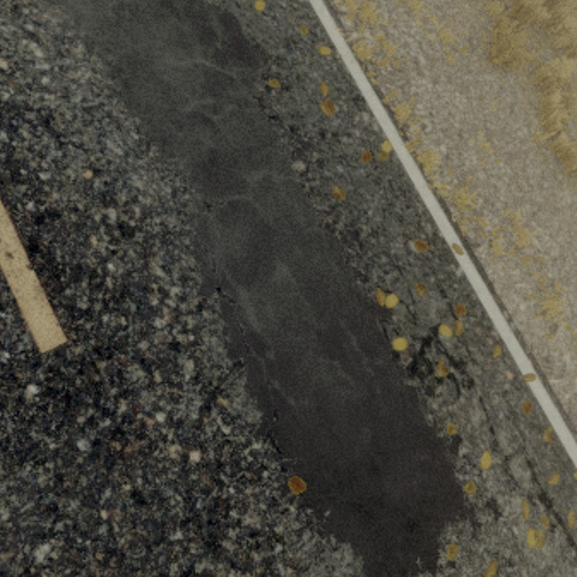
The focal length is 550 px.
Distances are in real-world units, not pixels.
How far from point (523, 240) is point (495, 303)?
34.0 inches

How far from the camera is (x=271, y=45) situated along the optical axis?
514 cm

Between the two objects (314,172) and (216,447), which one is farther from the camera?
(314,172)

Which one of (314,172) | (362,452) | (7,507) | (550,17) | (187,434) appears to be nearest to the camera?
(7,507)

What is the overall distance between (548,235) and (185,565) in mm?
4912

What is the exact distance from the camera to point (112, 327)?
13.8ft

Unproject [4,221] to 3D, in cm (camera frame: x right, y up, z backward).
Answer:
(-203, 51, -406)

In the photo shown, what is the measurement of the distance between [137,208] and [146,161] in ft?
1.33

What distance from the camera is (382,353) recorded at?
4.96m

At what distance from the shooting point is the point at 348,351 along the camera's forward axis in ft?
15.9

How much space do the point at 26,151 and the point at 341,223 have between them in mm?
2668

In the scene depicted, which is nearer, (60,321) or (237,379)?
(60,321)

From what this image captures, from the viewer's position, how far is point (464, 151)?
6.01 meters

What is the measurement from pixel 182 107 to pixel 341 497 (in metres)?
3.46

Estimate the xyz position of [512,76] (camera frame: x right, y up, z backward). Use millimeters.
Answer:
(2895, 2736, -6521)

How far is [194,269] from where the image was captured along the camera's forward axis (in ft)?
14.7

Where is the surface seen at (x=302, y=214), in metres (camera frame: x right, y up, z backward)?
(0.13, 0.69, -4.92)

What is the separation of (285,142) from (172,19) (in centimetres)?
154

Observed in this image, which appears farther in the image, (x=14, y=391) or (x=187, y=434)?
(x=187, y=434)

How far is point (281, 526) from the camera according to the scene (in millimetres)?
4397

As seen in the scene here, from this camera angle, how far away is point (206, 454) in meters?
4.30

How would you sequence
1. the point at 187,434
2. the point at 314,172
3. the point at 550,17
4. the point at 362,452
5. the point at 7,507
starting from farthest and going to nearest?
the point at 550,17 > the point at 314,172 > the point at 362,452 > the point at 187,434 > the point at 7,507

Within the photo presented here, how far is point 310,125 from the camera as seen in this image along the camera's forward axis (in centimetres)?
513
